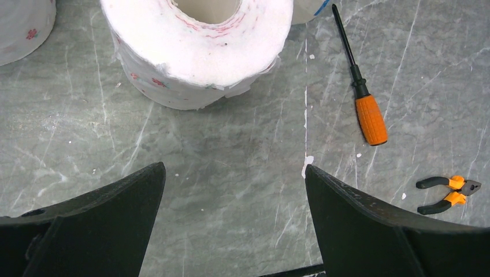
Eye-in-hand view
how far left-right is the orange-handled screwdriver relative to the hand
(in centimeters) Positive means left.
Answer: -16.4
so is the white paper towel roll near (28, 15) left of the tool tip or what
(Y/N)
Answer: Y.
Along the gripper's axis, how far is the white paper towel roll near (28, 15) ahead of the jaws in centimeters?
Answer: 9.3
Estimate how much forward motion is left before the fingertips draw level with the orange-handled screwdriver. (in centimeters)
Answer: 13.5
